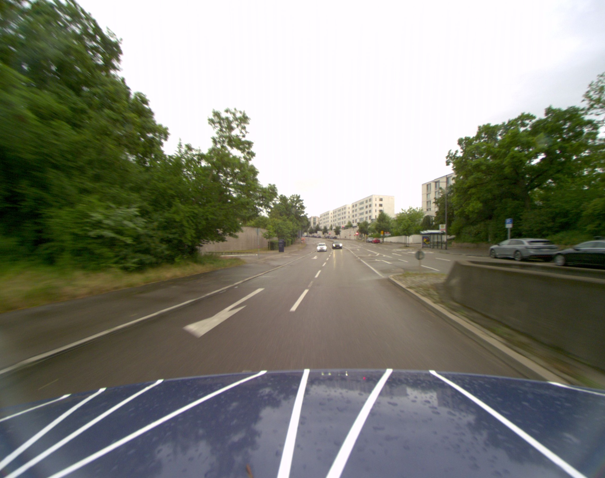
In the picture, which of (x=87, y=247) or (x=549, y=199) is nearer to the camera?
(x=87, y=247)

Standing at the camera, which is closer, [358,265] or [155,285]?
[155,285]

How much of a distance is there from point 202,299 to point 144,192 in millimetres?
7195

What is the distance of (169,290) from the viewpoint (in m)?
9.33

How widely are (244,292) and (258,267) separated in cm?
885

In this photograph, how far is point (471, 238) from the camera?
35716mm

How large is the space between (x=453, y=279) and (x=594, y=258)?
1048 cm

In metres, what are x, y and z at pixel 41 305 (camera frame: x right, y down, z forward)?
(-6.81, 1.74, 6.49)

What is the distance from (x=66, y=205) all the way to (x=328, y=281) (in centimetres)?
1109

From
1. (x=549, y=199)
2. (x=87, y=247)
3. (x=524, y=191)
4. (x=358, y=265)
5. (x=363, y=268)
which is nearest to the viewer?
(x=87, y=247)

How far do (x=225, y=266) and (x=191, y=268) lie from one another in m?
3.80

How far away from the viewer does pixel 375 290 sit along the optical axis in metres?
8.57

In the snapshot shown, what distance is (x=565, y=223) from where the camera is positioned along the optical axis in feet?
74.3

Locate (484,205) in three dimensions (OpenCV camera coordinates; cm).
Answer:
(2624, -471, 3483)

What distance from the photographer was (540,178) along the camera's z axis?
28.5 m

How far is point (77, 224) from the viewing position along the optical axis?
8.55 meters

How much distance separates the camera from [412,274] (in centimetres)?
1249

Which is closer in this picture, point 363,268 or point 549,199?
point 363,268

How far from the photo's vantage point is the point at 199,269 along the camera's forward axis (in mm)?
14600

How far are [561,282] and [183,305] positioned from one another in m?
8.75

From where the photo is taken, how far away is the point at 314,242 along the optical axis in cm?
7942

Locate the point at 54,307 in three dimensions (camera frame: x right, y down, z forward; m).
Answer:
(-6.69, 1.85, 6.71)

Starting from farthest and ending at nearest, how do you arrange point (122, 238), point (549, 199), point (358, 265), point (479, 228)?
point (479, 228) > point (549, 199) > point (358, 265) > point (122, 238)
